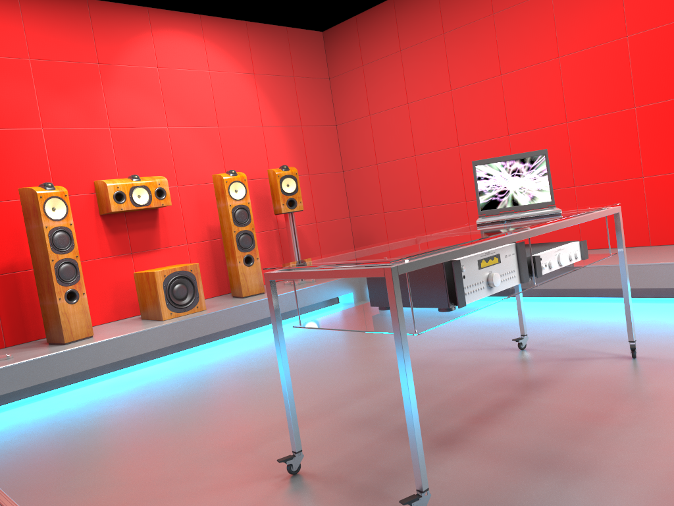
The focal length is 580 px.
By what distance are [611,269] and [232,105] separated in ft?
11.5

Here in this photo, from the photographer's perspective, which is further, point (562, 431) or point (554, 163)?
point (554, 163)

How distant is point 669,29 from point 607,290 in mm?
1807

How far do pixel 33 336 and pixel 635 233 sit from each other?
441 centimetres

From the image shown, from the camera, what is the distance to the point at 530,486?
5.34 ft

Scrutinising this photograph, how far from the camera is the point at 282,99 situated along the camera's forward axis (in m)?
5.80

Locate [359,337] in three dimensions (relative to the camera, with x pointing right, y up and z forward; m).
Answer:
(0.15, -0.55, 3.82)

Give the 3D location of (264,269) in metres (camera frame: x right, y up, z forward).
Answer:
(-0.23, -0.05, 1.88)

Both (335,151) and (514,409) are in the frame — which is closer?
(514,409)

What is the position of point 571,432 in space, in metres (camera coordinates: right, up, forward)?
(0.78, -0.59, 1.93)

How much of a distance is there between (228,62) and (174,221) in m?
1.61

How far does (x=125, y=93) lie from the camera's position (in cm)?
469

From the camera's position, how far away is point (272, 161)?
223 inches

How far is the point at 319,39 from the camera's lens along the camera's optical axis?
244 inches

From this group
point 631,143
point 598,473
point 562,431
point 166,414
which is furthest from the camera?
point 631,143

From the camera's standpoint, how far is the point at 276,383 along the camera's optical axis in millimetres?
3050

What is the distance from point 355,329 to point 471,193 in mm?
3751

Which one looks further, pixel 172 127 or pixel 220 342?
pixel 172 127

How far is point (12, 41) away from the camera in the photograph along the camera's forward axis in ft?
13.6

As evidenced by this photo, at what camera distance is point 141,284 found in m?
4.31

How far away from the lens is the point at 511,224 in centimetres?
217

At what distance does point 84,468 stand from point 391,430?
1.20m

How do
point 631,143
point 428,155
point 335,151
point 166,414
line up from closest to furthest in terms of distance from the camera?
1. point 166,414
2. point 631,143
3. point 428,155
4. point 335,151
